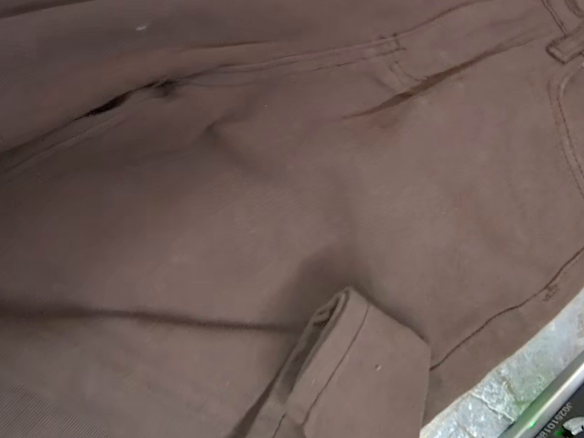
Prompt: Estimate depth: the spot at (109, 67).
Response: 245 millimetres

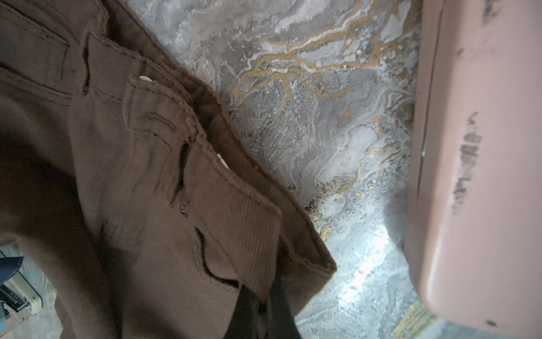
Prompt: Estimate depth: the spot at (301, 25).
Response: 103 millimetres

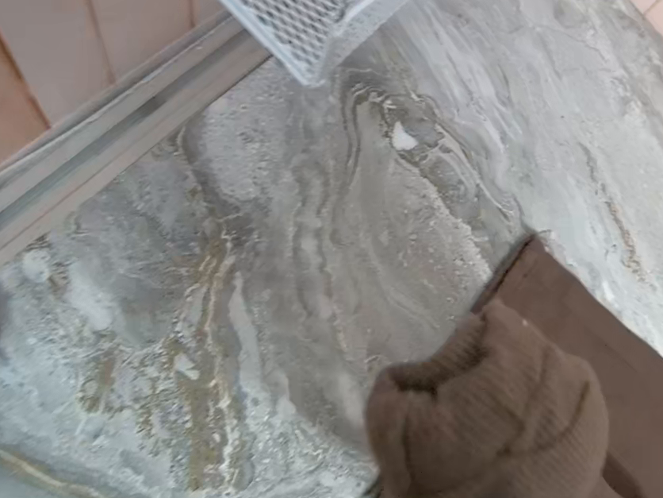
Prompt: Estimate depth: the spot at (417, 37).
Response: 426 millimetres

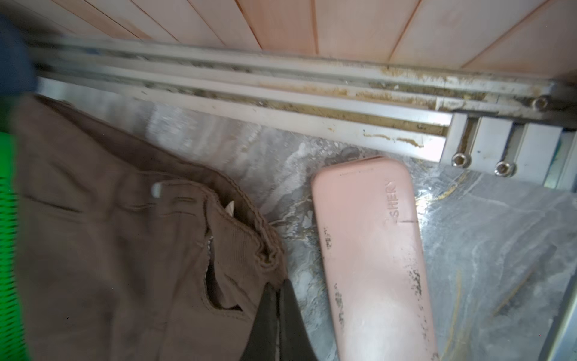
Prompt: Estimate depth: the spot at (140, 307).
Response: 205 millimetres

